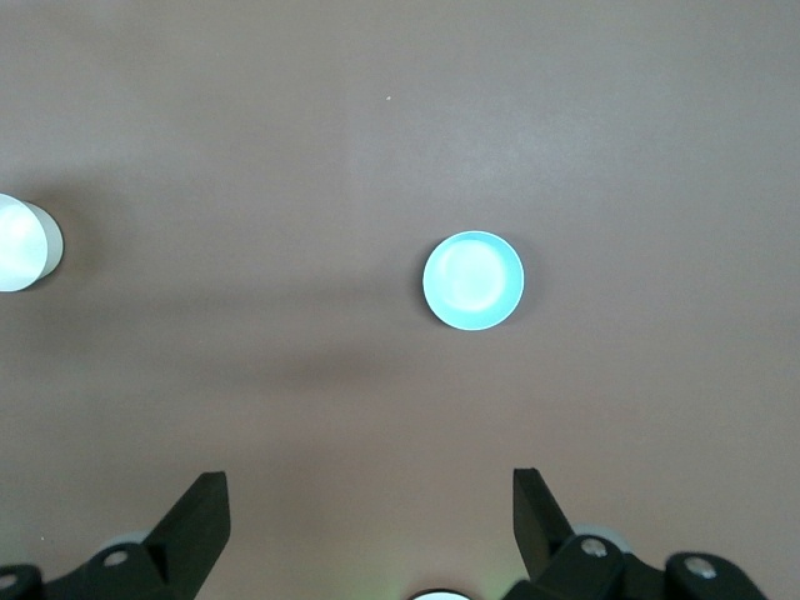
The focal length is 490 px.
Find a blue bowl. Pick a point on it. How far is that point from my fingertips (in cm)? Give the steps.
Where the fingertips would meet: pixel (371, 478), depth ≈ 16.4 cm
Blue bowl: pixel (473, 278), depth ≈ 61.1 cm
Ahead = object depth - fingertip depth = 61.1 - 16.4 = 44.7 cm
Right of the fingertips ≈ 9.9 cm
Down from the fingertips ≈ -9.0 cm
Straight-line distance = √(ahead² + right² + down²) = √(44.7² + 9.9² + (-9.0)²) = 46.7 cm
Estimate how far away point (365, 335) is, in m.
0.64
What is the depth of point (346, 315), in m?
0.63
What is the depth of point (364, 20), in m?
0.56
